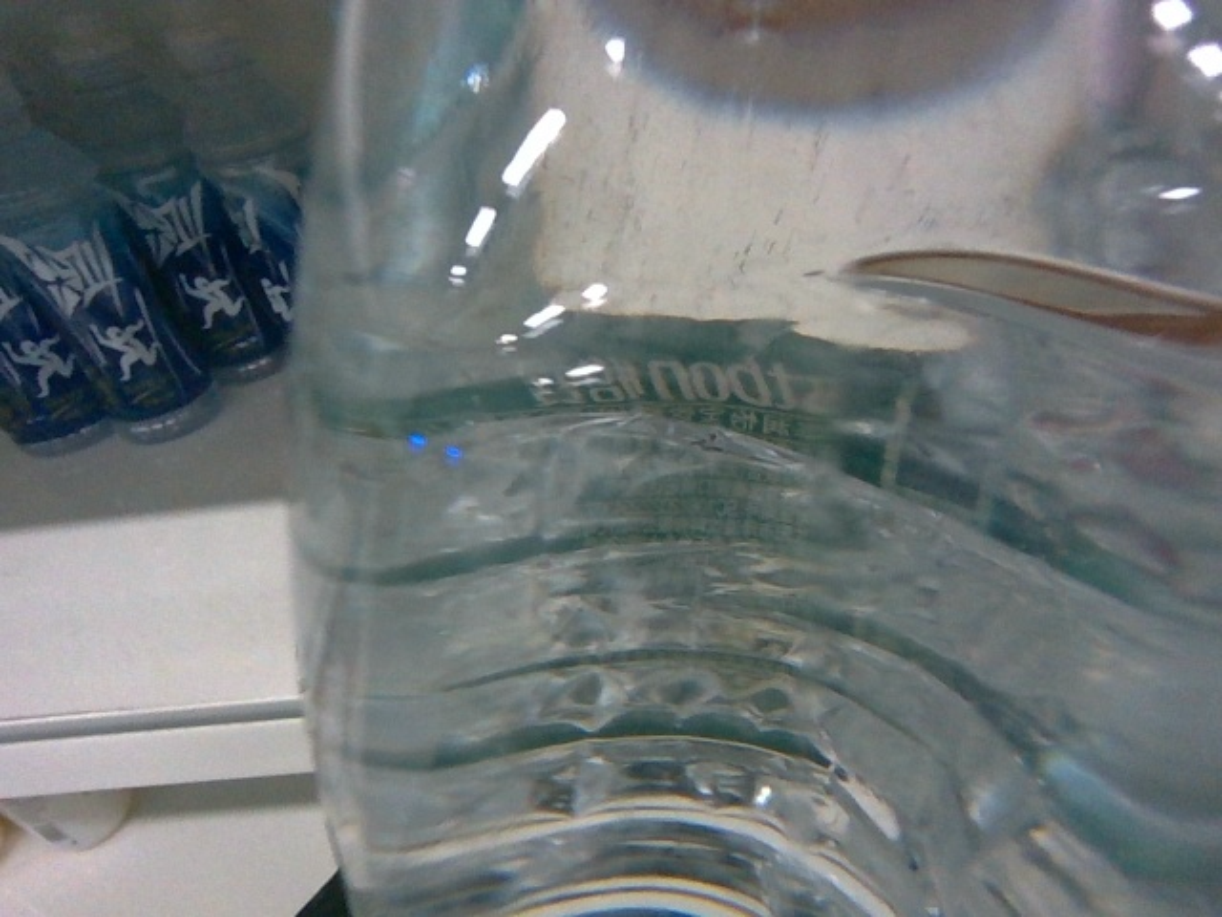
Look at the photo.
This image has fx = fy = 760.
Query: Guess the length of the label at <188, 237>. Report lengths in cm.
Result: 13.1 cm
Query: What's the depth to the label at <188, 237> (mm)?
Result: 475 mm
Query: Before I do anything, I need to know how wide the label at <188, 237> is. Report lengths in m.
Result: 0.055 m
